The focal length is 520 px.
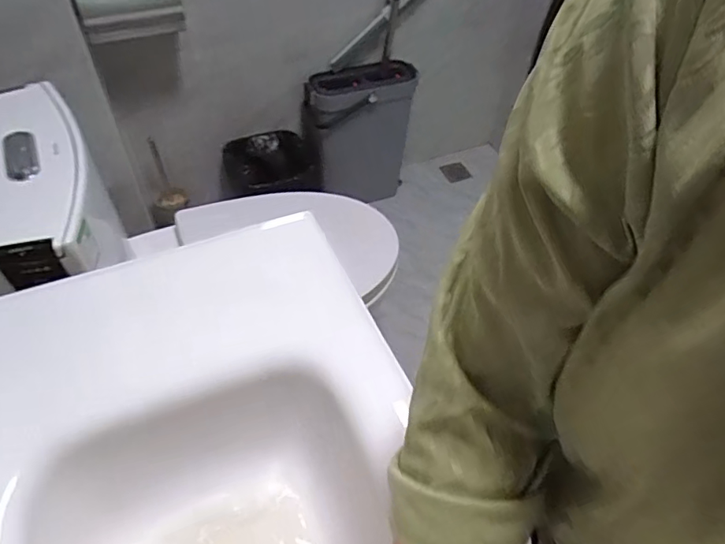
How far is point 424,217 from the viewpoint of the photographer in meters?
1.99

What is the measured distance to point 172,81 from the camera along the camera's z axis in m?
1.34

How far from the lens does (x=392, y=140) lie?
1753 millimetres

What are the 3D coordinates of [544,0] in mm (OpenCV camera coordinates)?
(622, -930, 1777)

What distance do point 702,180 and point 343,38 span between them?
1.65m

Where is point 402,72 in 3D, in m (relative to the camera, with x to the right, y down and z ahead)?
(0.123, -0.619, 1.607)

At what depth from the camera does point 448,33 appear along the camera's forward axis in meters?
1.63

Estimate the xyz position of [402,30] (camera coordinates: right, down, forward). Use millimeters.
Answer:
(120, -728, 1563)

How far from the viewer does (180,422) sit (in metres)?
0.49

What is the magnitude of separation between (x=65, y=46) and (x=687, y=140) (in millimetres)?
1211

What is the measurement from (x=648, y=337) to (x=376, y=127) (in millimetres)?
1488

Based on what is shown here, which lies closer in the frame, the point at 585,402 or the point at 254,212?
the point at 585,402

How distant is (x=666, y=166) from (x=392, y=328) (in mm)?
1418

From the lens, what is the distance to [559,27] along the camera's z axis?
0.780 ft

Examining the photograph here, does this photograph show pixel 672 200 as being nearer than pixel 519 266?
Yes

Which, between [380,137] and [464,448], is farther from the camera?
[380,137]

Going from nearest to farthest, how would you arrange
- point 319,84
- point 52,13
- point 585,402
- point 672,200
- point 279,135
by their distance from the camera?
point 672,200 → point 585,402 → point 52,13 → point 319,84 → point 279,135

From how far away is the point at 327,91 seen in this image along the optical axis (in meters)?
1.49

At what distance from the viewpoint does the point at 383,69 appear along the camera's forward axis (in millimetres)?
1580

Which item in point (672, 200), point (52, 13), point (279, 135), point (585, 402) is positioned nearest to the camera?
point (672, 200)

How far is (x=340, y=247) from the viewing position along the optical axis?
1.22 metres

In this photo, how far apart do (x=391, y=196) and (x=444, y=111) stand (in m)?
0.35
